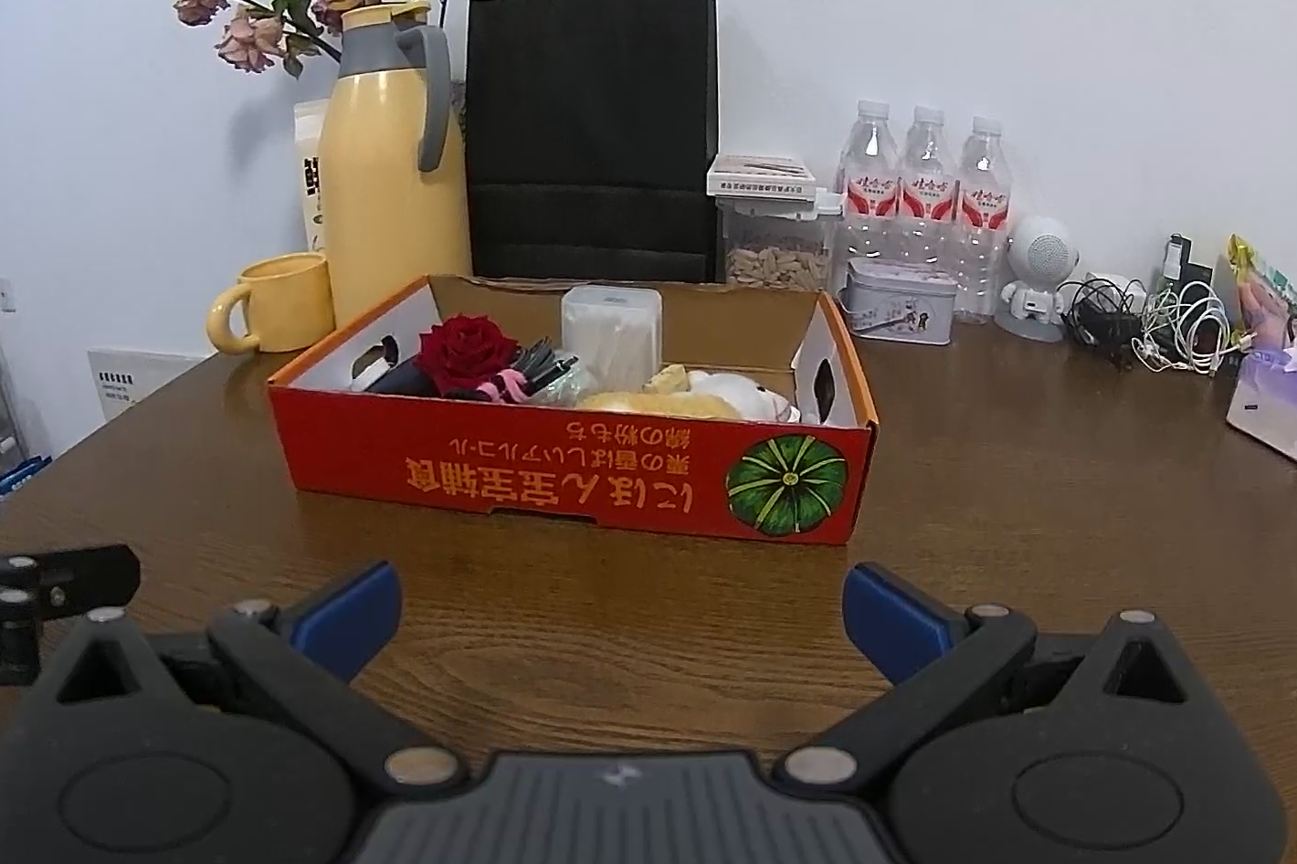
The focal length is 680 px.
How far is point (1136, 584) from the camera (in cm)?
28.4
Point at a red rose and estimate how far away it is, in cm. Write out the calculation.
Position in the image: (463, 351)
Opposite edges: (426, 375), (499, 328)
Span in pixels = √((499 − 426)² + (375 − 328)²) = 87 px
Real span ≈ 5.1 cm
Depth = focal length × real span / span in pixels = 680 × 5.1 / 87 = 39.9 cm
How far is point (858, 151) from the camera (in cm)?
65.2
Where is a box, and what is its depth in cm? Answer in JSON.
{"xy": [726, 479], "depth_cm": 32.3}
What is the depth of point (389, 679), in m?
0.254
